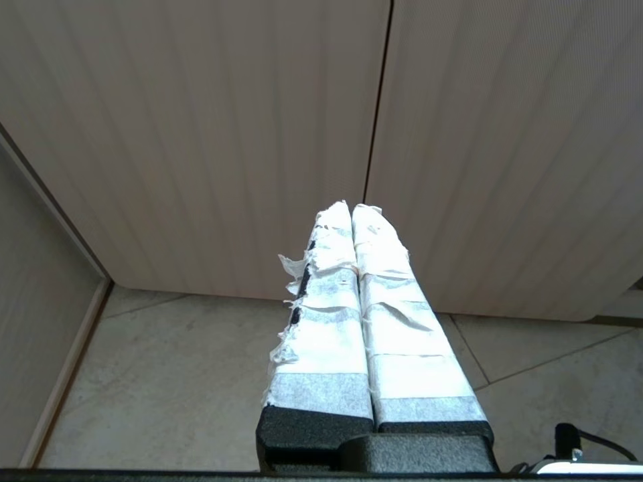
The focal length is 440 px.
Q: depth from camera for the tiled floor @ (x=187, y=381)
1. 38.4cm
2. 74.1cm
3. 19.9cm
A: 2
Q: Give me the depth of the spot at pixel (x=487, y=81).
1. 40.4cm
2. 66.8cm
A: 1
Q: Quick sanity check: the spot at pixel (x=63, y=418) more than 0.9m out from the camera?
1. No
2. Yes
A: 1
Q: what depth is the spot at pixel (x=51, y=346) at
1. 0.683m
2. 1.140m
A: 1
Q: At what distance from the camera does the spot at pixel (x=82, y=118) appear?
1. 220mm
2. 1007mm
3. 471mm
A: 3
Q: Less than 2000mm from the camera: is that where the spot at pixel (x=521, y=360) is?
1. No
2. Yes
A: 2
